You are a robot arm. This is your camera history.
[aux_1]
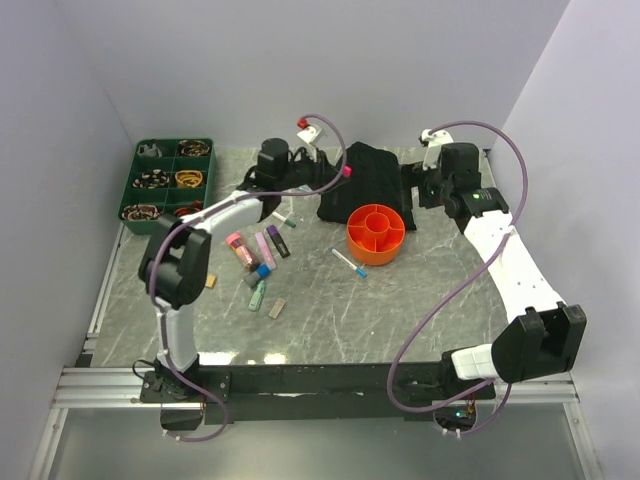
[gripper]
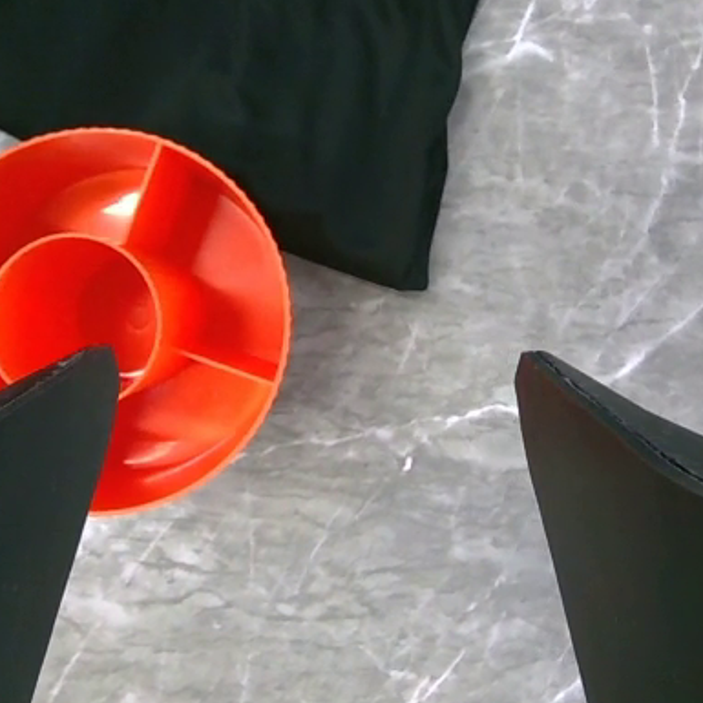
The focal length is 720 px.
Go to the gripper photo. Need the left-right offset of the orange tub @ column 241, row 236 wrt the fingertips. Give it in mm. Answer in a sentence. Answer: I'd say 40mm left.
